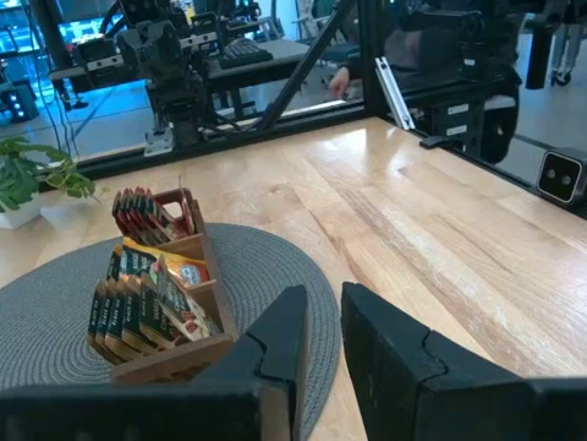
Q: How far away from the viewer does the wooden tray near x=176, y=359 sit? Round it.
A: About 23 cm
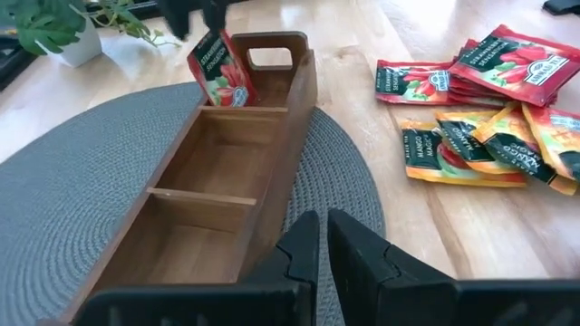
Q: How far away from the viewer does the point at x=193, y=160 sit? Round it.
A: About 21 cm
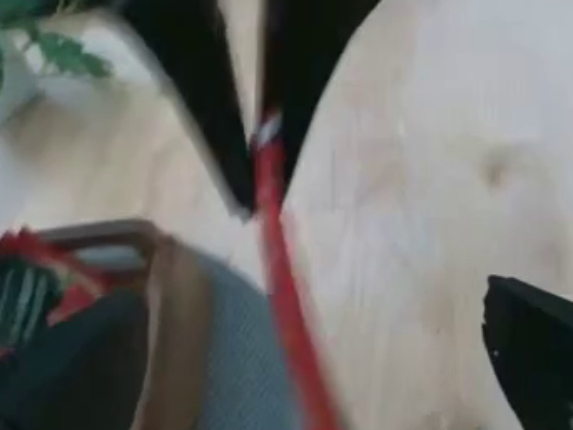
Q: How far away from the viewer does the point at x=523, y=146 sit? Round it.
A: About 28 cm
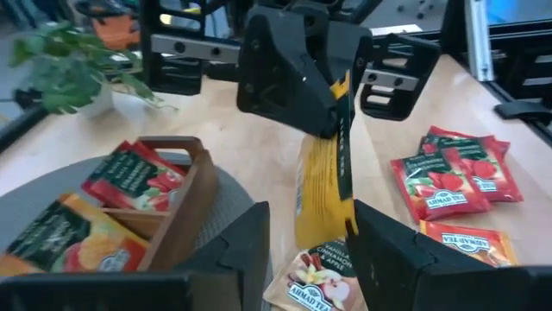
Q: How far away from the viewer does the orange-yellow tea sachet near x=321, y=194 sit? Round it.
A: About 11 cm
